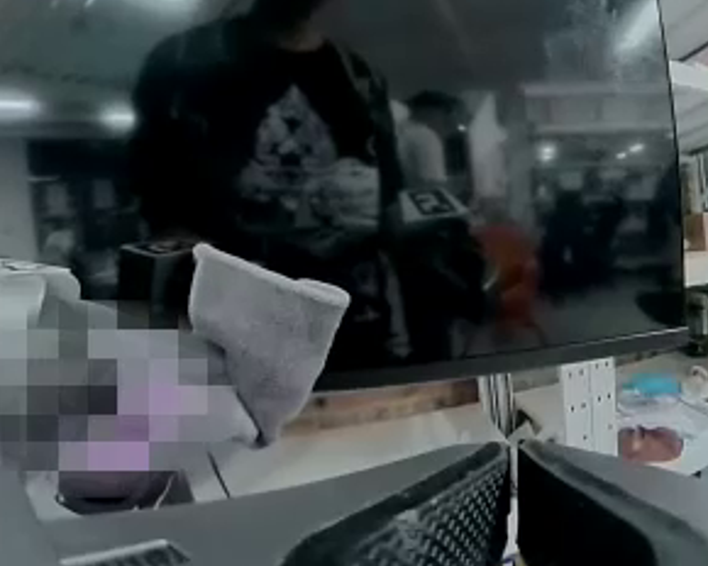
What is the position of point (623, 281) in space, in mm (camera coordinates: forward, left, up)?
(196, -172, -1)

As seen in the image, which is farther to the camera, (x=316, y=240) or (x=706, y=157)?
(x=706, y=157)

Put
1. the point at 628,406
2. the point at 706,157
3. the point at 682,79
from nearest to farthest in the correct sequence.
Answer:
the point at 682,79 → the point at 628,406 → the point at 706,157

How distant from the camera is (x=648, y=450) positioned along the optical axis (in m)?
0.57

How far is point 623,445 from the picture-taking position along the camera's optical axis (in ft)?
1.93

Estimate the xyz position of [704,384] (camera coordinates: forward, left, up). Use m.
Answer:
(0.756, -1.013, -0.344)

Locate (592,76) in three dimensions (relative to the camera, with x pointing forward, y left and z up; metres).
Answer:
(0.183, -0.143, 0.138)

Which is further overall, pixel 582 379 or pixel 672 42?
pixel 672 42

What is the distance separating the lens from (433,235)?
22.0cm

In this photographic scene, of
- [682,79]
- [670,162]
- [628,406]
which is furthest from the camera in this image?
[628,406]

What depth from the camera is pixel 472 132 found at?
0.21 metres

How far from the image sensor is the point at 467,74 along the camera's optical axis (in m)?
0.20

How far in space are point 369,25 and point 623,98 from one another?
0.575ft

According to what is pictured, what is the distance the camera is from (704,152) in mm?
1010

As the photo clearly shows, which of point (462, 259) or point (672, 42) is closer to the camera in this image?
point (462, 259)

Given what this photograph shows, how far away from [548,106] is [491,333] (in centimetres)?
15.1

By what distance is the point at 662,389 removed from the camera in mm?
751

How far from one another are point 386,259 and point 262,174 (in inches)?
3.69

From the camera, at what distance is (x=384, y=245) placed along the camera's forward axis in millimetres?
227

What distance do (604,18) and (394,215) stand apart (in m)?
0.20

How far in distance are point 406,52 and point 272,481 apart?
38.79 inches

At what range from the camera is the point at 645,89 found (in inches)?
6.86

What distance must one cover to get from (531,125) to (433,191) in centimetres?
7.5
